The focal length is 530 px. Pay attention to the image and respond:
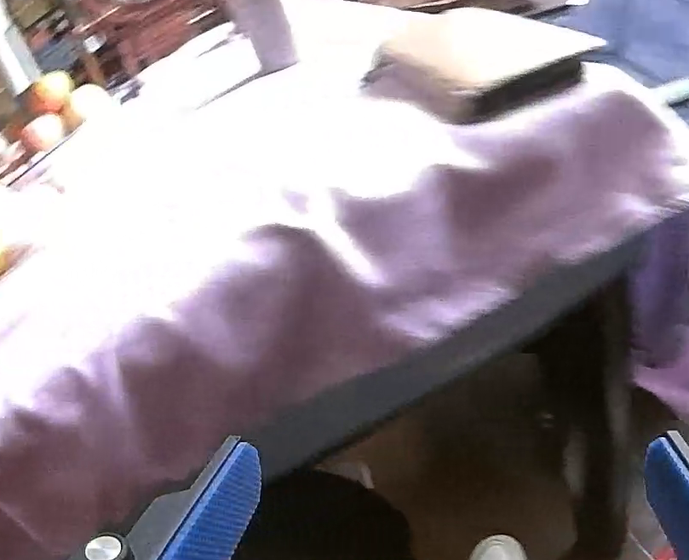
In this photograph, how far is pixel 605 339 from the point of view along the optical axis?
0.353 m

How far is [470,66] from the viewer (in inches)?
9.90

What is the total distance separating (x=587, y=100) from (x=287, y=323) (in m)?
0.179

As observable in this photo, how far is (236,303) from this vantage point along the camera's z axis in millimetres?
223

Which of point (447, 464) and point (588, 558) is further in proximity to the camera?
point (447, 464)

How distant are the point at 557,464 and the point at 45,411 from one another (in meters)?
0.858

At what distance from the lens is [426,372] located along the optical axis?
0.271m

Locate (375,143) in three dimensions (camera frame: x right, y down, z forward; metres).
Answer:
(0.014, -0.067, 0.253)

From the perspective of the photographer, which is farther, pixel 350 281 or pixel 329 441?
pixel 329 441

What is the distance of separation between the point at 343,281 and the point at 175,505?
14.2 cm

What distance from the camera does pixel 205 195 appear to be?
313 millimetres

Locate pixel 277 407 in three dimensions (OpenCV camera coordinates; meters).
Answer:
(-0.033, 0.059, 0.238)

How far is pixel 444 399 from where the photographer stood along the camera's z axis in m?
1.050

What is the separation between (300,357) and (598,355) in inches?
10.18

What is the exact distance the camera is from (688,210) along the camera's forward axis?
8.09 inches

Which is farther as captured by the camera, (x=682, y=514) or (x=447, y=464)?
(x=447, y=464)

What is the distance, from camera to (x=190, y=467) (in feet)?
0.778

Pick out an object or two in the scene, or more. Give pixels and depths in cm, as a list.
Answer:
- closed notebook (485, 66): 24.5 cm
